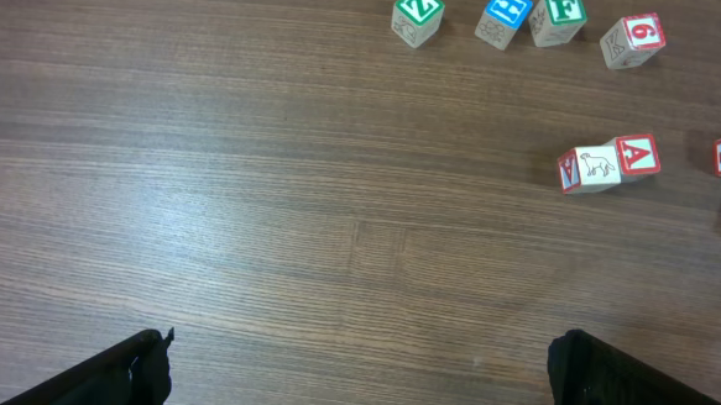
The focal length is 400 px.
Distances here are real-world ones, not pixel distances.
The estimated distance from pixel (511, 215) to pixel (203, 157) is 0.252 m.
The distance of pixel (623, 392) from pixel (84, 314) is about 0.349 m.
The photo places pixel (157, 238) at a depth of 0.315 m.
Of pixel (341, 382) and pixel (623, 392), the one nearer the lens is pixel (623, 392).
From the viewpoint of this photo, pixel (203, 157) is 0.329 m away.
